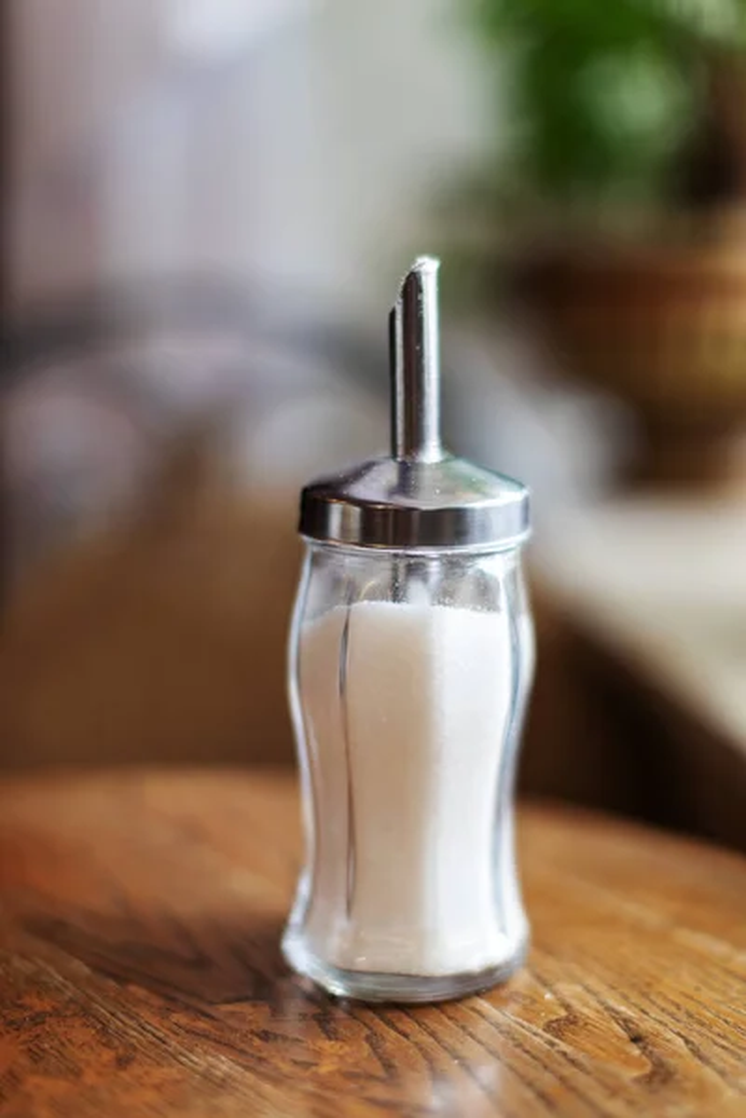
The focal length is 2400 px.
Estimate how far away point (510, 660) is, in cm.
59.8
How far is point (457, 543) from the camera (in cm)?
56.6
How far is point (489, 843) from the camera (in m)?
0.604
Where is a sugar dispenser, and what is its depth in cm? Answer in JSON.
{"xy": [413, 705], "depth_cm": 57.9}
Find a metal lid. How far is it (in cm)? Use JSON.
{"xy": [416, 459], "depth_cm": 58.0}
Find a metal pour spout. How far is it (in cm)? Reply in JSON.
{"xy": [416, 366], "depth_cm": 57.4}
